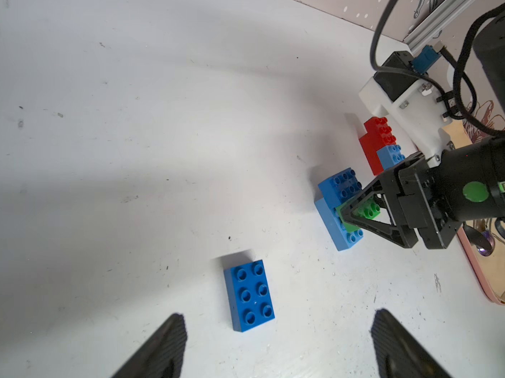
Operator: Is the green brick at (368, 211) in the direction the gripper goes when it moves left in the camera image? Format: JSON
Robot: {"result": "no"}
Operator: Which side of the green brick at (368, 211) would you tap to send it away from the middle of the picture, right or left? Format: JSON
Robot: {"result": "left"}
